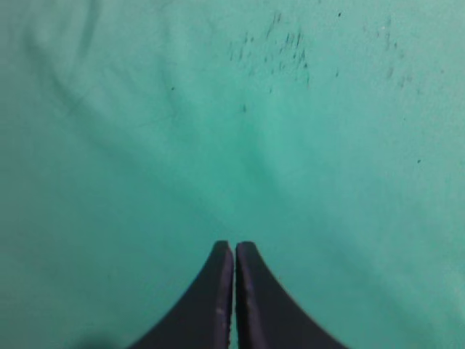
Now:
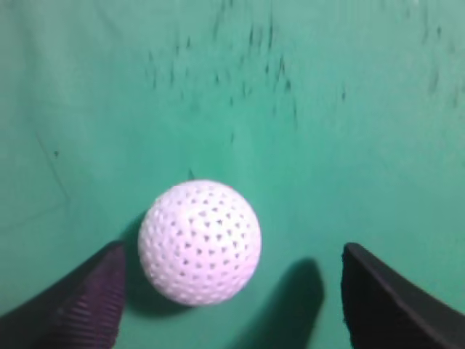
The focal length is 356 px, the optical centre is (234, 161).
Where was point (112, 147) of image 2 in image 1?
[203, 88]
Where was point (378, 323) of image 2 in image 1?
on the gripper
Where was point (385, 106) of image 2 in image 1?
[361, 81]
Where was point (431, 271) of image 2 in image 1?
[379, 178]
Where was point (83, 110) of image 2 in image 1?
[190, 67]
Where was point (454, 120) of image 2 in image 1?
[401, 93]
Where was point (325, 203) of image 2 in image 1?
[320, 132]
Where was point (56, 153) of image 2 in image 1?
[172, 88]
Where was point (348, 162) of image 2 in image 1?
[336, 110]
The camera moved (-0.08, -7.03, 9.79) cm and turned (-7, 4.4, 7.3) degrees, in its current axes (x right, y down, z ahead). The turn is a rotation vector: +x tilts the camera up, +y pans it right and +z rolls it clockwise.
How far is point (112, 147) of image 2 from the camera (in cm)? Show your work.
Same point in image 1: (203, 88)
Lens distortion: small
Corrected for the turn = (203, 88) rotated by (7, -4.4, -7.3) degrees = (161, 47)
Shift in y = 47 - 147 = -100 px
Pixels from centre = 47 - 161 = -114 px
Depth = (focal length * move down - pixels from centre * move ahead) / shift = (356 * (-7.03) - (-114) * 9.79) / (-100) = (-2502.68 - (-1116.06)) / (-100) = -1386.62 / (-100) = 13.9 cm
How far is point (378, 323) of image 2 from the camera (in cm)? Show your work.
Same point in image 1: it moves with the camera, so can't triangulate
Depth by eye: about 9.6 cm
